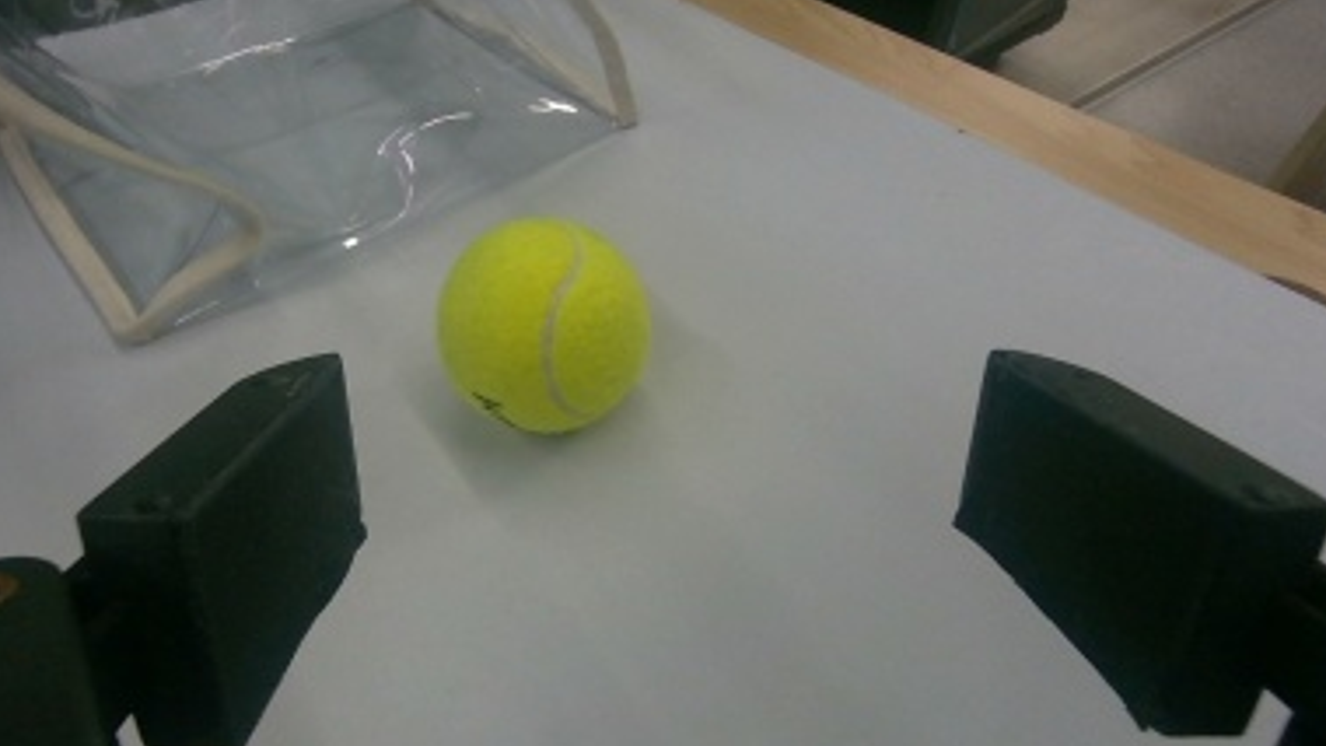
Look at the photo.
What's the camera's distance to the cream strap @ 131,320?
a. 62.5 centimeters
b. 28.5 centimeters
b
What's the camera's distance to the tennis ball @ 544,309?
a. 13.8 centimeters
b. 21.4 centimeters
b
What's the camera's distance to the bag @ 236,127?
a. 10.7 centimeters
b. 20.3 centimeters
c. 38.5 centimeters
c
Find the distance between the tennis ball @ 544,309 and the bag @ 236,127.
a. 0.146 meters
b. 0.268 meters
b
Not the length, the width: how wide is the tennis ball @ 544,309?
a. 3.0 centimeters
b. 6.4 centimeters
b
